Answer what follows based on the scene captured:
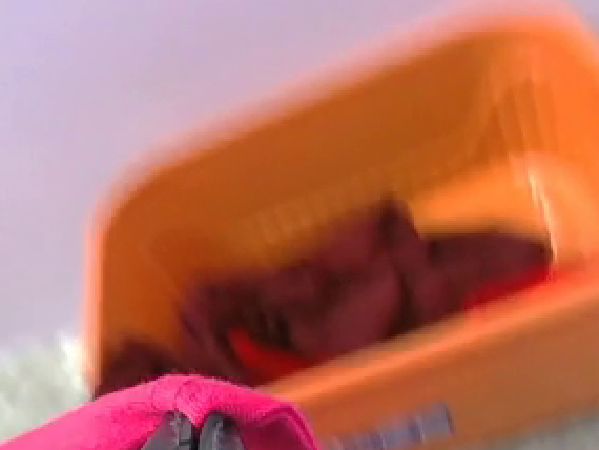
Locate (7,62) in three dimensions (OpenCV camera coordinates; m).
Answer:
(-0.224, -0.124, 0.636)

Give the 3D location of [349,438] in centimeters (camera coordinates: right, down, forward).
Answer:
(3.2, 13.5, 51.9)

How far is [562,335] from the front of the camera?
0.479 m

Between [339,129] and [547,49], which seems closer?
[547,49]

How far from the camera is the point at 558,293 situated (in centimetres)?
45.2

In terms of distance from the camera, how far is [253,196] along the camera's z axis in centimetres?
71.1

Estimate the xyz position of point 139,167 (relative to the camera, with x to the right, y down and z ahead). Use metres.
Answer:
(-0.137, -0.049, 0.712)

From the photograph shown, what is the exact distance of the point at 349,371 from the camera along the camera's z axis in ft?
1.532

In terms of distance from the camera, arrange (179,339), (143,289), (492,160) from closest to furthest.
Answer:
(179,339), (143,289), (492,160)

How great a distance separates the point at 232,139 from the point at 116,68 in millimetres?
106

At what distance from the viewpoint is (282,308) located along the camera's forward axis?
23.06 inches

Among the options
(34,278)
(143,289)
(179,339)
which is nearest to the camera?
(179,339)

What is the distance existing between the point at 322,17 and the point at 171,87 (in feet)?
0.420

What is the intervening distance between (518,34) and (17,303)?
52.3 cm

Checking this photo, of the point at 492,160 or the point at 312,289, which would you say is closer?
the point at 312,289

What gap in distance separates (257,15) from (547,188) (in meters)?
0.269

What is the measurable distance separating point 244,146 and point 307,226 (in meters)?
0.095

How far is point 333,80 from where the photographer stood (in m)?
0.665

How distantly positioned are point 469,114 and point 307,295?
0.716 feet

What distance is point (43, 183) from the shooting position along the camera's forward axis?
0.716 metres

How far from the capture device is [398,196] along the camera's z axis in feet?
2.389

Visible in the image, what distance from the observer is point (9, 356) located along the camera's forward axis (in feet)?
2.807
